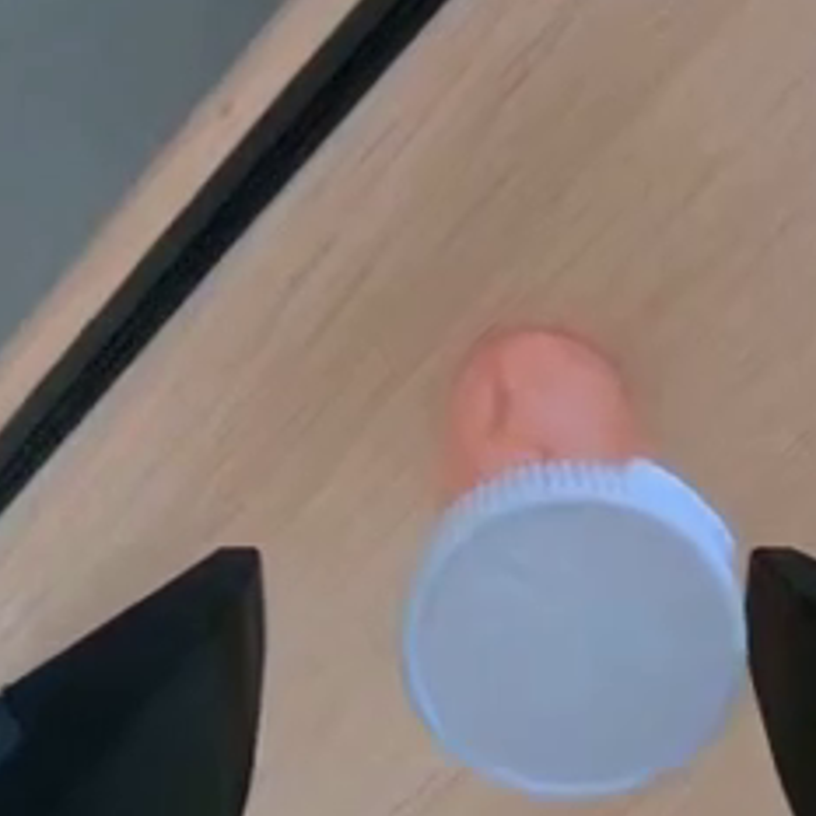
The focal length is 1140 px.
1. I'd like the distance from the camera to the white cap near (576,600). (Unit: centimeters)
The depth is 8.4 centimeters.
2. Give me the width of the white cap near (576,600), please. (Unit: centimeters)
2.5 centimeters
